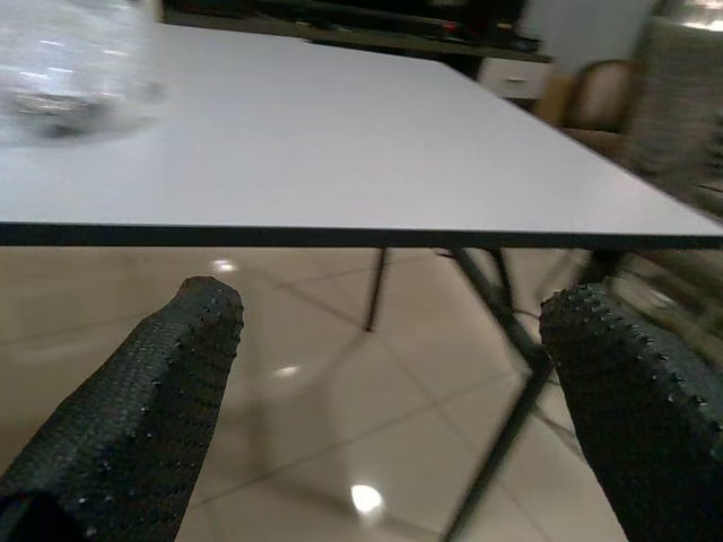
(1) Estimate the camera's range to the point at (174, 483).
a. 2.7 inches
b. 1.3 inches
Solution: a. 2.7 inches
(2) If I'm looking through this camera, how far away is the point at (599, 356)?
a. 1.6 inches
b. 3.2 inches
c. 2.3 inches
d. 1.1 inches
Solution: b. 3.2 inches
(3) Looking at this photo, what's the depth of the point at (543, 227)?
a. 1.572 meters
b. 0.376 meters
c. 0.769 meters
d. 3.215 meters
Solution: b. 0.376 meters
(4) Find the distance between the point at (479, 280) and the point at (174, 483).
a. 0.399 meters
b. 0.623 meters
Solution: b. 0.623 meters
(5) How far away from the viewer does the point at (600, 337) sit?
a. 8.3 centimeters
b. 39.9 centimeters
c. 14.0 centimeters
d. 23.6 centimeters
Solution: a. 8.3 centimeters
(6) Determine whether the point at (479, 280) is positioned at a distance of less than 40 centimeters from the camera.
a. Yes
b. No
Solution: b. No
